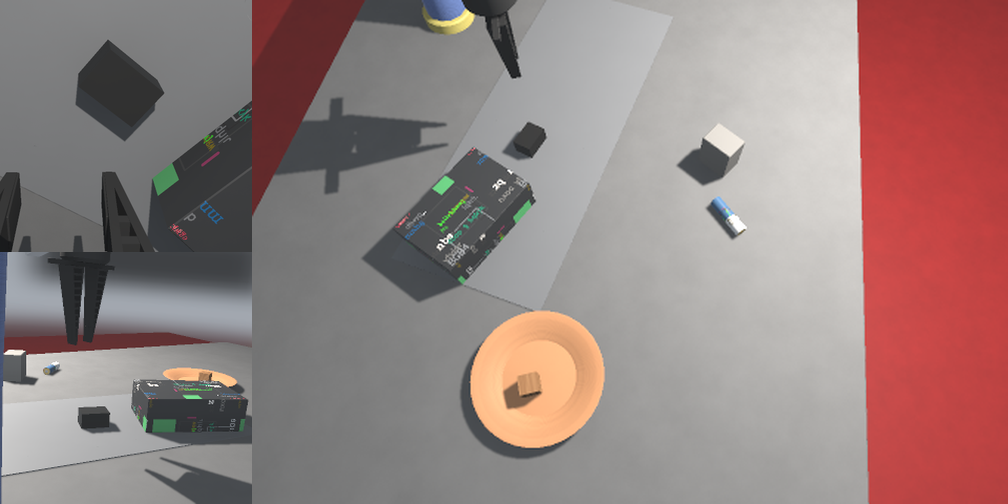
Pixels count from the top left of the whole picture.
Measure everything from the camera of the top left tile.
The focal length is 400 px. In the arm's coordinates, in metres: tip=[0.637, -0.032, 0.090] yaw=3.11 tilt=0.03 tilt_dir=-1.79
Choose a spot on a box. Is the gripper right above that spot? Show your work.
Box: pixel (250, 182)
Where the gripper would land: (69, 67)
Error right in the image: about 0.109 m
Error up in the image: about -0.053 m
Image right, in the arm's axes = (cos(yaw), sin(yaw)) = (cos(3.11), sin(3.11)) = (-1.000, 0.032)
Image up, in the arm's axes = (-sin(yaw), cos(yaw)) = (-0.032, -1.000)
Move = error right * image right + error up * image up = 0.109 * (-1.000, 0.032) + (-0.053) * (-0.032, -1.000) = (-0.107, 0.056) m
Target = tip + move = (0.637, -0.032) + (-0.107, 0.056) = (0.530, 0.024) m
Distance to move = sqrt((-0.107)^2 + 0.056^2) = 0.121 m
Lined up (within 0.02 m)? 0.121 >= 0.02, so no
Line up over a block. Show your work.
Block: pixel (119, 83)
Where the gripper would land: (69, 67)
Error right in the image: about 0.032 m
Error up in the image: about -0.002 m
Image right, in the arm's axes = (cos(yaw), sin(yaw)) = (cos(3.11), sin(3.11)) = (-1.000, 0.032)
Image up, in the arm's axes = (-sin(yaw), cos(yaw)) = (-0.032, -1.000)
Move = error right * image right + error up * image up = 0.032 * (-1.000, 0.032) + (-0.002) * (-0.032, -1.000) = (-0.032, 0.003) m
Target = tip + move = (0.637, -0.032) + (-0.032, 0.003) = (0.605, -0.029) m
Distance to move = sqrt((-0.032)^2 + 0.003^2) = 0.032 m
Lined up to begin with (within 0.02 m)? 0.032 >= 0.02, so no
